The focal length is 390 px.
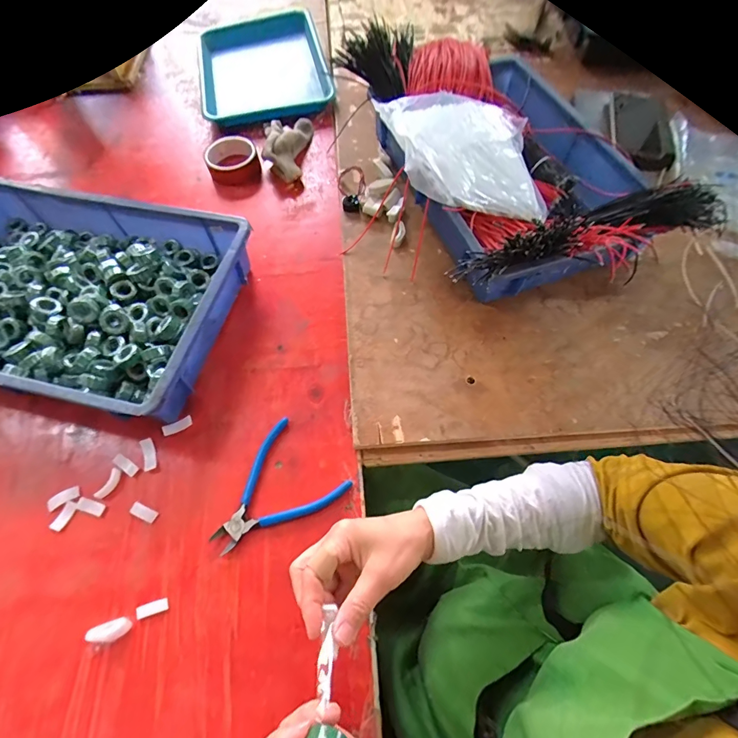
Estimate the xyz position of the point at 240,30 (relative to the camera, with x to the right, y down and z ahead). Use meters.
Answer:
(-0.277, -0.731, 0.850)

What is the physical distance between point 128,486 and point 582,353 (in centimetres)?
57.2

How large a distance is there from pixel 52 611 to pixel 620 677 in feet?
1.644

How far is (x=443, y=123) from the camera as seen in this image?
53.2cm

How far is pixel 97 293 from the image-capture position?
498 mm

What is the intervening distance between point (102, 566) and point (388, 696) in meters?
0.340

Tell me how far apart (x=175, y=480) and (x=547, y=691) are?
407 mm

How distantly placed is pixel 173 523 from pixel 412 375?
12.45 inches

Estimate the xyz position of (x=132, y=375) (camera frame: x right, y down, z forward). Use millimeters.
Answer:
(-287, 8, 477)

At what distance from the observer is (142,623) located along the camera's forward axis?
1.265 feet

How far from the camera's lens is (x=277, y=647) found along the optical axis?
0.372 meters

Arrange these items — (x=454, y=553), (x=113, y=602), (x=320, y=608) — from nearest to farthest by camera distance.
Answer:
(x=320, y=608) < (x=454, y=553) < (x=113, y=602)

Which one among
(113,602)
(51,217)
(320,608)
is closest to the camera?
(320,608)

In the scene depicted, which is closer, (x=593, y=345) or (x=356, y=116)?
(x=593, y=345)

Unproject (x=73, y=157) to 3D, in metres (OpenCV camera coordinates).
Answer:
(-0.536, -0.383, 0.714)

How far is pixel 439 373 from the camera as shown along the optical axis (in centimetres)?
49.0

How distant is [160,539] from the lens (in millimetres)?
419

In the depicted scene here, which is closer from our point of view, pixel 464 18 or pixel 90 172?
pixel 90 172

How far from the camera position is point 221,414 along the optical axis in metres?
0.480

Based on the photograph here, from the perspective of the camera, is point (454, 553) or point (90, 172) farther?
point (90, 172)

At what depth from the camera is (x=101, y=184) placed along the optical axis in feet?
2.198

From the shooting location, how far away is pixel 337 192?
650mm

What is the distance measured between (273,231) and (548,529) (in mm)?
552
